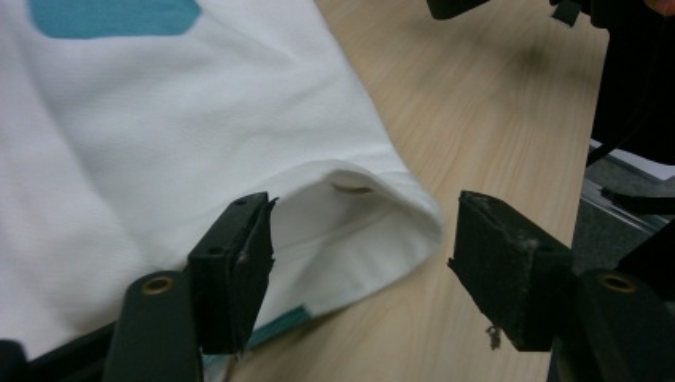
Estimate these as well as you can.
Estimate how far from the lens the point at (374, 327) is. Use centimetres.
Approx. 14.5 centimetres.
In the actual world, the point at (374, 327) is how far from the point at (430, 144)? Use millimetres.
Approx. 118 millimetres.
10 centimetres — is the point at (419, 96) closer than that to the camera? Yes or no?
No.
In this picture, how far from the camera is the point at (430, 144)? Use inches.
Approx. 8.4 inches.
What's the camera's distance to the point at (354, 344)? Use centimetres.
Approx. 13.8 centimetres.
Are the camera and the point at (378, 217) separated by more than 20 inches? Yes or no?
No.
